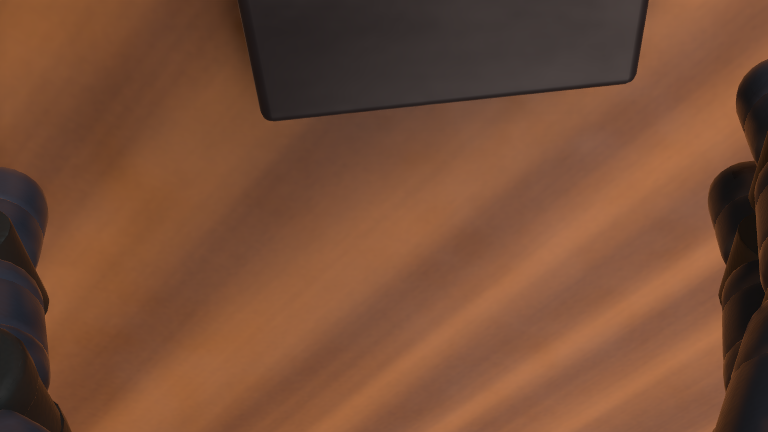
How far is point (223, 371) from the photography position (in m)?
0.253

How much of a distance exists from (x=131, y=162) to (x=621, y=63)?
13.1cm

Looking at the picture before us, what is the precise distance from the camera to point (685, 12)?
182mm

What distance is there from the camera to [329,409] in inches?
10.72

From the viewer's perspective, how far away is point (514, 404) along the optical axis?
0.281 meters

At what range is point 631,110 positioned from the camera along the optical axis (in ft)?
0.654

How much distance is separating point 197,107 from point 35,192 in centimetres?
7.6

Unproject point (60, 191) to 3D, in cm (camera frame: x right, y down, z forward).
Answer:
(-9.2, -0.7, 20.0)

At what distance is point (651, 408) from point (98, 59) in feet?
0.804

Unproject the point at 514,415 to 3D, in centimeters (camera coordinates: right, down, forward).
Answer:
(5.3, 8.1, 28.5)

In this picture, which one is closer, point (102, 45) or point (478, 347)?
point (102, 45)

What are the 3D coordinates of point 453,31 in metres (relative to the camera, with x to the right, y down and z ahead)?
(0.016, -0.041, 0.158)

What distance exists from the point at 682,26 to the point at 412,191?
3.37 inches

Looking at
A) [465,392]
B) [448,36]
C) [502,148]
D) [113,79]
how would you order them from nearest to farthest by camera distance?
[448,36] < [113,79] < [502,148] < [465,392]

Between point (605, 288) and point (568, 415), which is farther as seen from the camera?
point (568, 415)

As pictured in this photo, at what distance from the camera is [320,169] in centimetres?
20.3

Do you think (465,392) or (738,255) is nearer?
(738,255)

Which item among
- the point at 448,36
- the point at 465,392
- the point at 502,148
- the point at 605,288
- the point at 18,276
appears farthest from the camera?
the point at 465,392

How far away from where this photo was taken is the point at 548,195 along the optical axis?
0.216m

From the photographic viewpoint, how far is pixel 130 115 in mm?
187

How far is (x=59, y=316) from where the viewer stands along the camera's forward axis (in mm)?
230

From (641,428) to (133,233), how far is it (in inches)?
8.70

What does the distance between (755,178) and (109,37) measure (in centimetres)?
14.6
